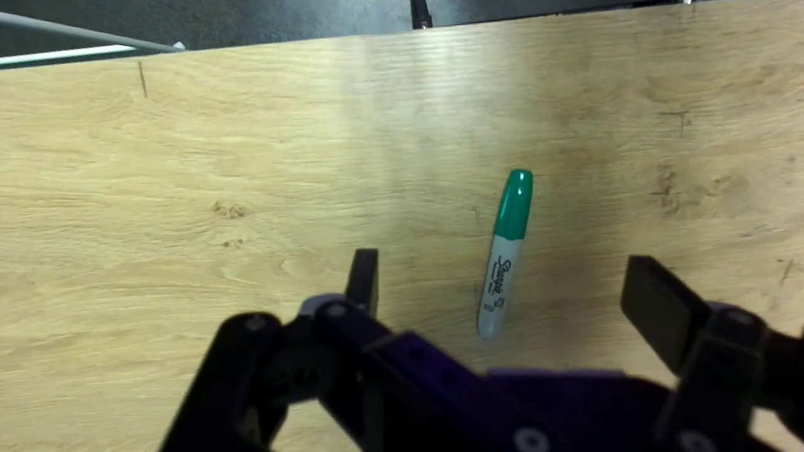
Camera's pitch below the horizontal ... 75 deg
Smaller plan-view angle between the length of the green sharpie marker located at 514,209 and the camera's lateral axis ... 82 deg
